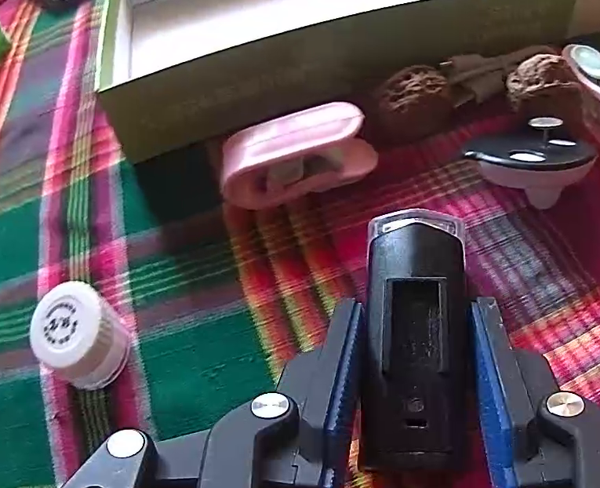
Straight-line distance, the surface at [235, 419] to the surface at [372, 57]: 13.9 cm.
In this photo, of the surface at [465, 87] and the surface at [550, 242], the one closer to the camera is the surface at [550, 242].
Of the surface at [372, 57] and the surface at [235, 419], the more remote from the camera is the surface at [372, 57].
From the lens, the surface at [147, 231] is about 16.3 cm away.
Taking depth into account, the surface at [147, 231] and the surface at [325, 240] are 6.3 cm apart.
Measured point to point, the surface at [550, 242] and the surface at [154, 289] are 12.5 cm apart.
